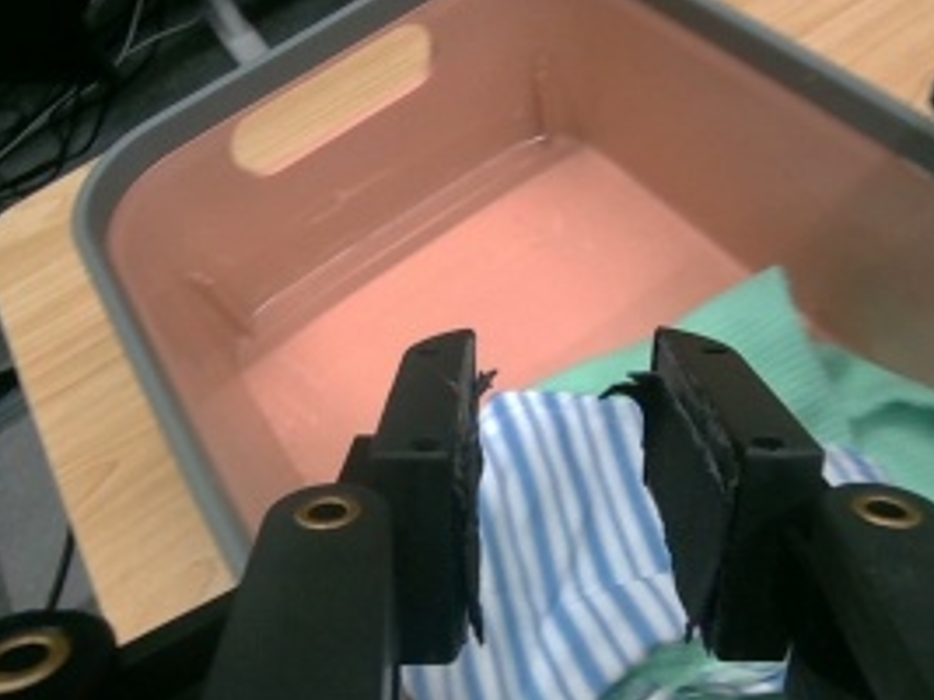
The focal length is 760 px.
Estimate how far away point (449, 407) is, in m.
0.09
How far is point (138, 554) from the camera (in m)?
0.27
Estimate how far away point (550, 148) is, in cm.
32.6
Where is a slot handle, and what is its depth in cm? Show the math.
Pixel: (330, 99)
Edge pixels: (232, 159), (433, 39)
Size in the image = sqrt((433 - 232)^2 + (159 - 39)^2) = 234 px
True size: about 8.6 cm
Distance = focal length * true size / size in the image = 760 * 8.6 / 234 = 27.9 cm
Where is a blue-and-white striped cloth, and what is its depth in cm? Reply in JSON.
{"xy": [564, 565], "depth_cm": 20.4}
